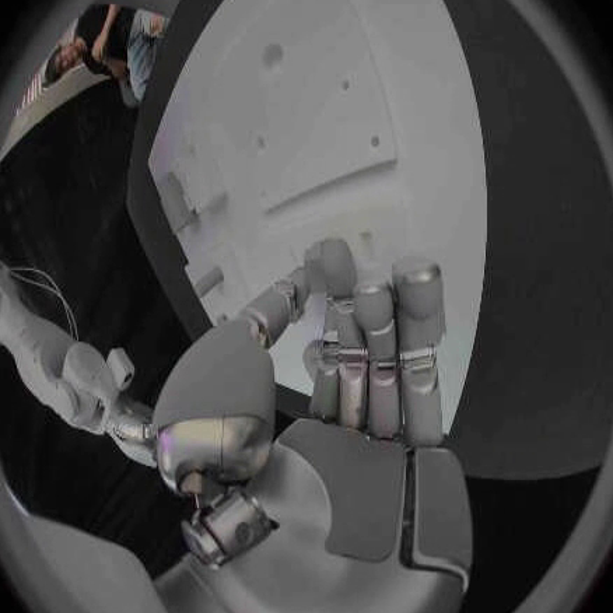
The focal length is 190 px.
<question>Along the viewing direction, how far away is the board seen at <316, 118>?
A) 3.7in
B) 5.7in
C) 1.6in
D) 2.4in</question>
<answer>A</answer>
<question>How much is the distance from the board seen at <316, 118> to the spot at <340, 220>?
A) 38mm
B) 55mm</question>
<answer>B</answer>
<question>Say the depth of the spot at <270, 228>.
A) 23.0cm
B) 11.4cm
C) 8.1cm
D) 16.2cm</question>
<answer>D</answer>
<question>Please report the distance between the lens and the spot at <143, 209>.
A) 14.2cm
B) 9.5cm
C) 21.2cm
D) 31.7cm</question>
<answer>D</answer>
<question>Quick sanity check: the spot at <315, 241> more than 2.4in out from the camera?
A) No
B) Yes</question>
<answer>B</answer>
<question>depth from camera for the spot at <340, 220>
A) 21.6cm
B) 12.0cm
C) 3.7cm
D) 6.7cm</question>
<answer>B</answer>
